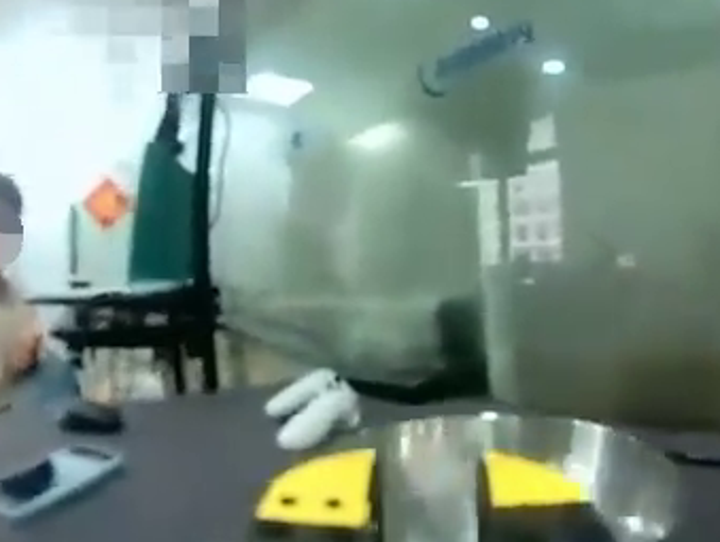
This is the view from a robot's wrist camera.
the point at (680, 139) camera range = 14.6in
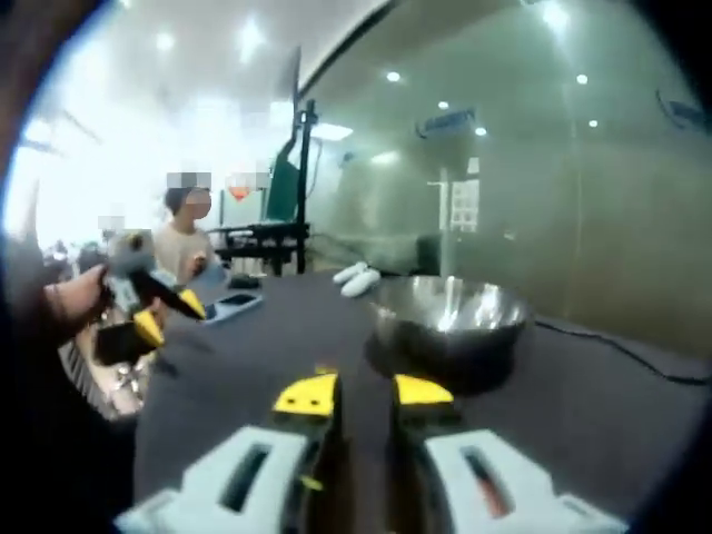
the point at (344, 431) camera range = 6.5in
